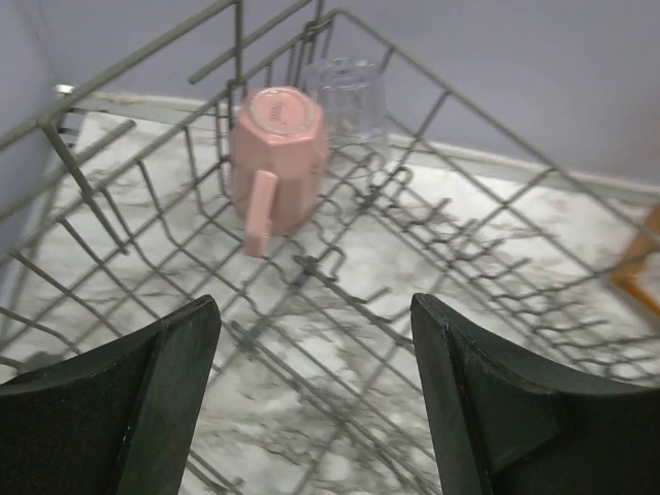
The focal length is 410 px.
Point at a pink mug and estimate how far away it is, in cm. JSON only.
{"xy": [278, 152], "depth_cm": 29.3}
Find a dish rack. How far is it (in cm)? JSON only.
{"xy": [485, 241], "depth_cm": 49.1}
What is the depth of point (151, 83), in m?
0.45
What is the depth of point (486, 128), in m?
0.51
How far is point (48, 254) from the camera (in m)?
0.38
